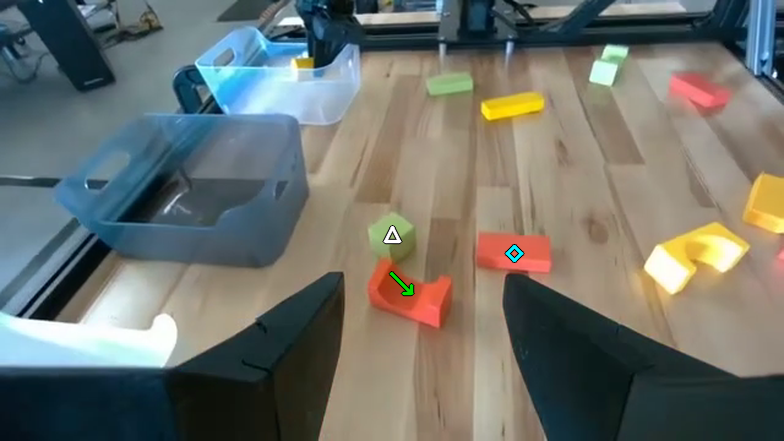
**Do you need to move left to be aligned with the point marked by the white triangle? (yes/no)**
yes

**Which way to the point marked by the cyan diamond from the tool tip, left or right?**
Right!

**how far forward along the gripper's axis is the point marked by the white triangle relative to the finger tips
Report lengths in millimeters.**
Around 224 millimetres forward.

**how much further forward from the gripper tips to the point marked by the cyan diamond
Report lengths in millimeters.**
210 millimetres more.

